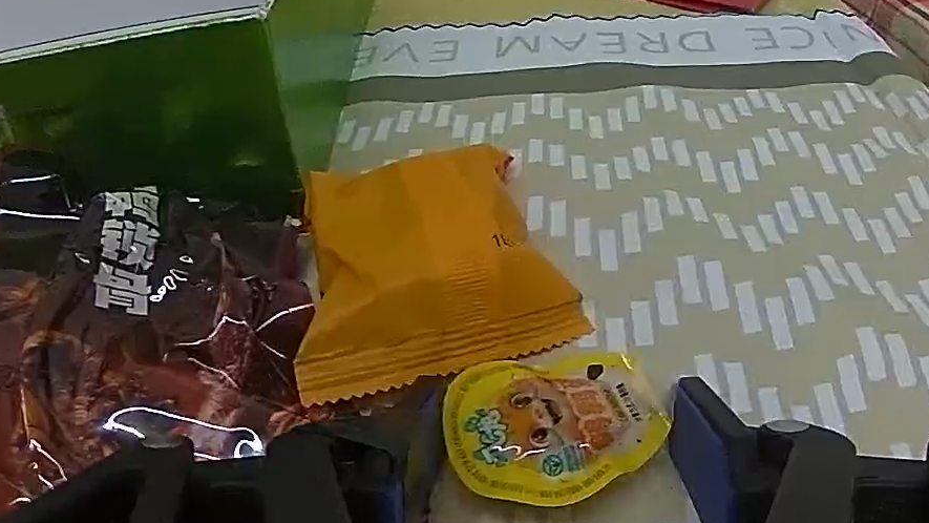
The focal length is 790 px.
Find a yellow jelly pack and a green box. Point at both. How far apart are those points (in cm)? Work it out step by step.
Yellow jelly pack: pixel (549, 434), depth ≈ 14.7 cm
Green box: pixel (176, 40), depth ≈ 18.6 cm
Offset in the image plane ≈ 13.2 cm
Depth offset = 18.6 - 14.7 = 3.9 cm
Straight-line distance = √(offset in the image plane² + depth offset²) = √(13.2² + 3.9²) = 13.8 cm
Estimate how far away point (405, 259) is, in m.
0.177
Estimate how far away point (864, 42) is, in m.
0.327
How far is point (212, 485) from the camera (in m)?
0.081
